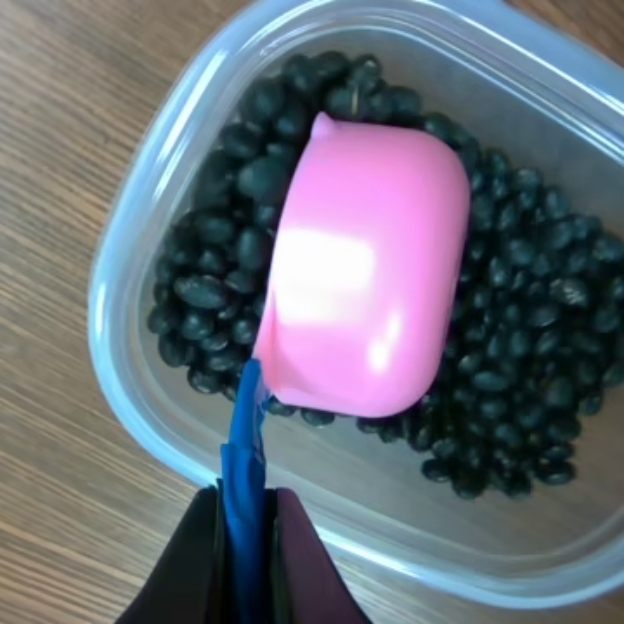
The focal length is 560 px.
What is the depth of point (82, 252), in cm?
18.5
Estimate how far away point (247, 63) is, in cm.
16.8
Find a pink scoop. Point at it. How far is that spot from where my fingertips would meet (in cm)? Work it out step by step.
Where the fingertips would meet: pixel (246, 517), depth ≈ 9.5 cm
Pink scoop: pixel (370, 234), depth ≈ 12.8 cm
Ahead = object depth − fingertip depth = 12.8 − 9.5 = 3.3 cm
Right of the fingertips ≈ 2.8 cm
Down from the fingertips ≈ -5.2 cm
Distance = √(ahead² + right² + down²) = √(3.3² + 2.8² + (-5.2)²) = 6.8 cm
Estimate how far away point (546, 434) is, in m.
0.168
